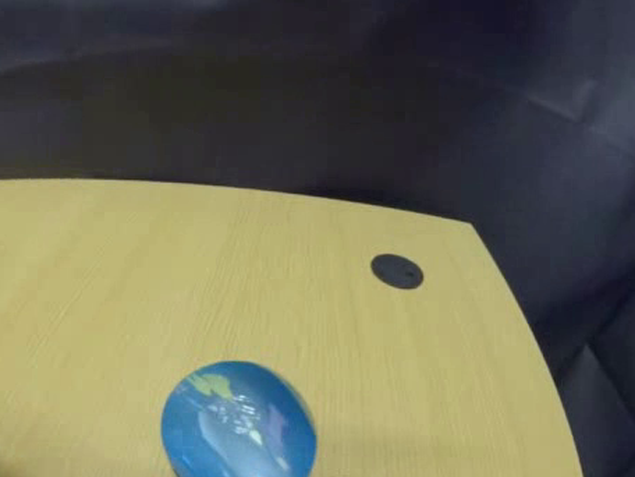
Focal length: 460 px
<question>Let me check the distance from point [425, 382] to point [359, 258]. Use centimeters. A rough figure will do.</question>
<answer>18 cm</answer>
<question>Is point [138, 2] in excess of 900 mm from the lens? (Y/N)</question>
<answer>N</answer>
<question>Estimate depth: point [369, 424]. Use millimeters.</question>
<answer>288 mm</answer>
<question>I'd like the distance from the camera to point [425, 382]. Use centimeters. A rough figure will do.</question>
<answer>33 cm</answer>
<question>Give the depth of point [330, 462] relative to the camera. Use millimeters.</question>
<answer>256 mm</answer>
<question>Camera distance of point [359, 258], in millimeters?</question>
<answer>470 mm</answer>
